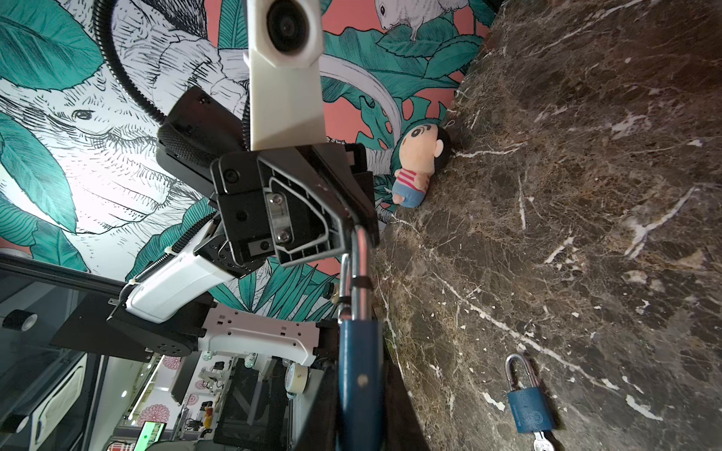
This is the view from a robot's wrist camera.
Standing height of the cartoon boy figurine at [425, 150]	0.090 m
